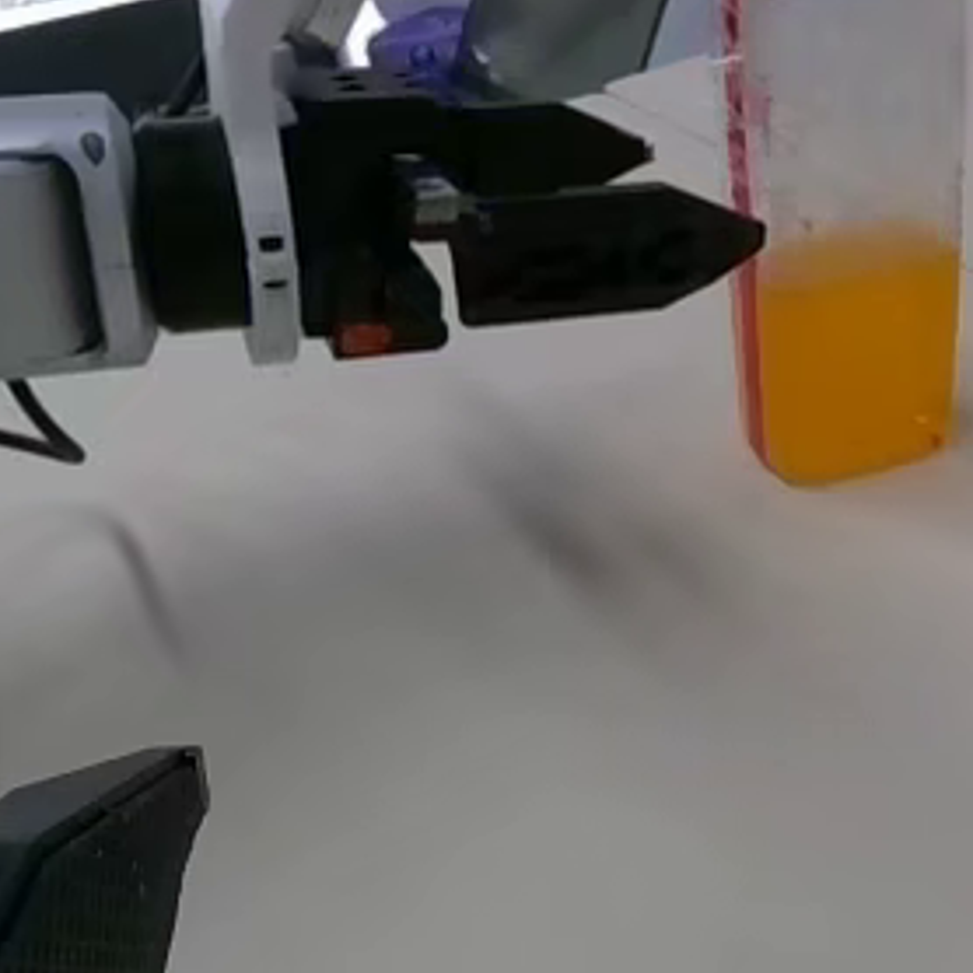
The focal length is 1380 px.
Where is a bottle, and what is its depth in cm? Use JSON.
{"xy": [845, 12], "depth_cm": 29.5}
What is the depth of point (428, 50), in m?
1.020
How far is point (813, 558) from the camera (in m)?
0.347
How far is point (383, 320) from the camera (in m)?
0.326
